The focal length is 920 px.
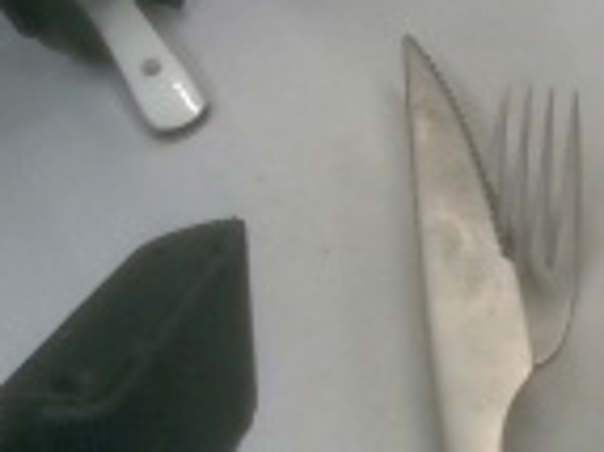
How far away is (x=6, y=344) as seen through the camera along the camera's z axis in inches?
9.13

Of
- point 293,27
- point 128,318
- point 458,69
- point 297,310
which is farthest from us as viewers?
point 293,27

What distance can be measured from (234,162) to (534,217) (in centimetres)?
8.1

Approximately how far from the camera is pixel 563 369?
0.19m

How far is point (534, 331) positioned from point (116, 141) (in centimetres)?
13.1

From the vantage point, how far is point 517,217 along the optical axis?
21.3cm

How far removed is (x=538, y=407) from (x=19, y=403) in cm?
13.4

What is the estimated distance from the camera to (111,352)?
77 mm

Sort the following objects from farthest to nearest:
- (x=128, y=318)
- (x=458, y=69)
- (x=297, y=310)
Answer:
(x=458, y=69) > (x=297, y=310) > (x=128, y=318)

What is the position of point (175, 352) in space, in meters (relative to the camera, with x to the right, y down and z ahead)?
(-0.010, 0.011, 0.081)

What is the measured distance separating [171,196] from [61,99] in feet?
0.19

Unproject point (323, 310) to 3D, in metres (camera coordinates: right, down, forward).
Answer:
(0.006, 0.019, 0.213)

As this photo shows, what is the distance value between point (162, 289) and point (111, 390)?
0.055ft

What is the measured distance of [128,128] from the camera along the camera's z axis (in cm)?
26.5

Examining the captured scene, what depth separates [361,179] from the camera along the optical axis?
233 mm

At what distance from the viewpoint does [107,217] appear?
0.25 m

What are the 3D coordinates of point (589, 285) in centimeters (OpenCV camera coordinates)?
(6.4, 1.3, 19.7)

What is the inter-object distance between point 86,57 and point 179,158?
5.6 centimetres

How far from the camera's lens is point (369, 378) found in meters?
0.20

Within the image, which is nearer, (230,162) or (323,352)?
(323,352)

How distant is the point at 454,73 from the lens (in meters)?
0.25

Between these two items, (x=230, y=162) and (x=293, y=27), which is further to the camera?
(x=293, y=27)
